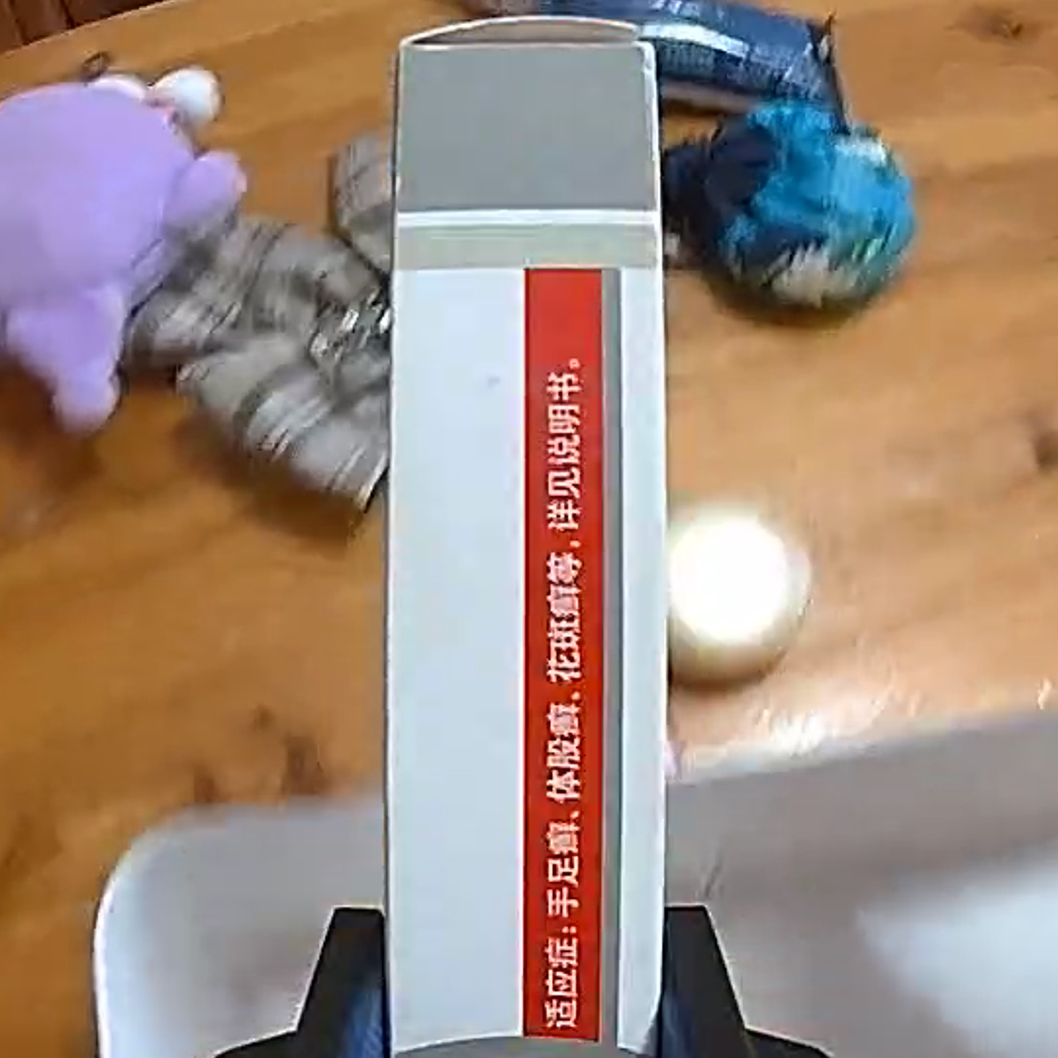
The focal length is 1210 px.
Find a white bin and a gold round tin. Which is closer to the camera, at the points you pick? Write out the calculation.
White bin: at (1000, 1017), depth ≈ 26.2 cm
Gold round tin: at (729, 596), depth ≈ 28.9 cm
Compare the depths: 26.2 < 28.9
Closer to the camera: white bin
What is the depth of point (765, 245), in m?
0.33
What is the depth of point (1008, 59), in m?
0.40
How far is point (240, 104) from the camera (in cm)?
38.5
